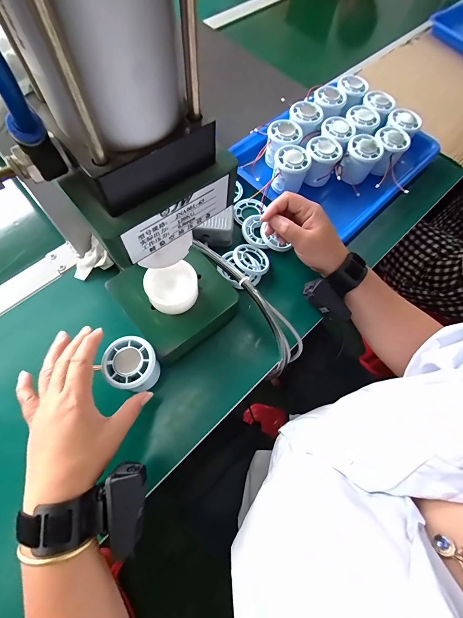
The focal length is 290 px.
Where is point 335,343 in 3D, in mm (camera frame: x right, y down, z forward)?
(209, 70, 581)

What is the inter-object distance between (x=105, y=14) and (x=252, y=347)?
36.3 cm

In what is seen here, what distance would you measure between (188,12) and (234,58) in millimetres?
747

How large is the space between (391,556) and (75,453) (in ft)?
0.78

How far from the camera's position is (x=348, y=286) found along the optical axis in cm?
38.2

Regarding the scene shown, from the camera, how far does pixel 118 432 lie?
274 millimetres

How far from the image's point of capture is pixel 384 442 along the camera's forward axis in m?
0.27

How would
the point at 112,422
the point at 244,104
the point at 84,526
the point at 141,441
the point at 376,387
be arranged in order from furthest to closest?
the point at 244,104 > the point at 376,387 > the point at 141,441 > the point at 112,422 > the point at 84,526

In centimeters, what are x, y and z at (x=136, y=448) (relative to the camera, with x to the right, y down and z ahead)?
(-11.4, 16.8, 34.7)

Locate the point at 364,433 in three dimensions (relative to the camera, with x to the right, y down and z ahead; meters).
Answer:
(0.139, 0.130, 0.302)

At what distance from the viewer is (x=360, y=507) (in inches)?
8.34

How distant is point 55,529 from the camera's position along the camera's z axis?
0.713 feet

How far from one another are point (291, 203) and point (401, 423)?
0.895ft

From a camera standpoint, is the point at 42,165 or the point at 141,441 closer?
the point at 42,165

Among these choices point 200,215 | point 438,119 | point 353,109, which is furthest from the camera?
point 438,119

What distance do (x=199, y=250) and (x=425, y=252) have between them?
2.272ft

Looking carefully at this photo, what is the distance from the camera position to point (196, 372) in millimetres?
406

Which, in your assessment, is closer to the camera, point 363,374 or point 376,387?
point 376,387

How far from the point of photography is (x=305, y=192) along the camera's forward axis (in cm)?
52.2

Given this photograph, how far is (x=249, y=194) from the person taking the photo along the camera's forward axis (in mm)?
486

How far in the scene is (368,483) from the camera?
23.4 centimetres

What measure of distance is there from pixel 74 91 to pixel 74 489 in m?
0.27

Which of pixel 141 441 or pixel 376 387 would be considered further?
pixel 376 387
